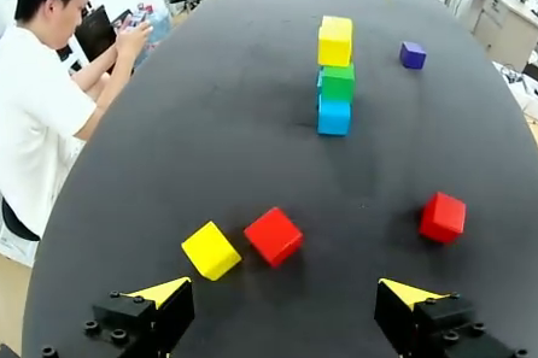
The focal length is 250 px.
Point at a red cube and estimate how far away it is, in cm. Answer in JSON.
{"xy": [273, 233], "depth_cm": 18.0}
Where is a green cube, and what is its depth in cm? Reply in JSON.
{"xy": [337, 76], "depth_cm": 21.5}
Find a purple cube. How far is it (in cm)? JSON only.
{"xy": [411, 52], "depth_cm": 29.0}
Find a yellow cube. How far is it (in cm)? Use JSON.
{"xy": [208, 250], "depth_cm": 17.6}
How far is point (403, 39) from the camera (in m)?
0.361
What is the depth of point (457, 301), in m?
0.064
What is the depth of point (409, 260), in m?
0.190
